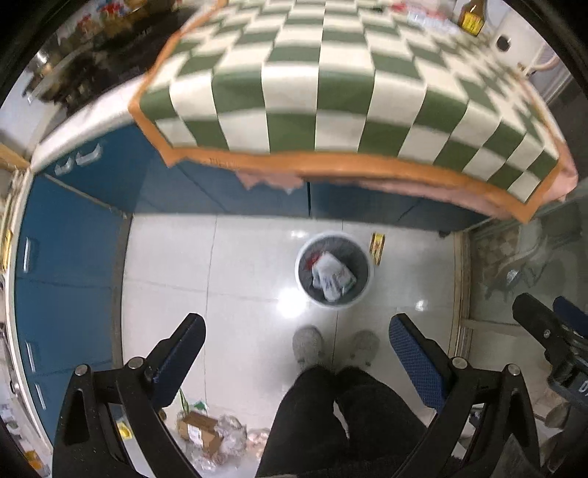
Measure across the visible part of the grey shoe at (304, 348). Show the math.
Physical span ≈ 13.1 cm
Endpoints: (293, 352), (324, 342)
Span in pixels = √((324 − 293)² + (352 − 342)²) = 33 px
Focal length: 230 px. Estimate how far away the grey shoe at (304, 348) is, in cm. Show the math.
Distance from the camera = focal length × physical span / span in pixels = 230 × 13.1 / 33 = 91.3 cm
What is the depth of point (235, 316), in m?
0.93
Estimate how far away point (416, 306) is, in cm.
88.9
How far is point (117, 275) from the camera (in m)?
0.95
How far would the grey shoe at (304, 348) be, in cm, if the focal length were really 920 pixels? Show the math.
Distance from the camera = focal length × physical span / span in pixels = 920 × 13.1 / 33 = 365.2 cm
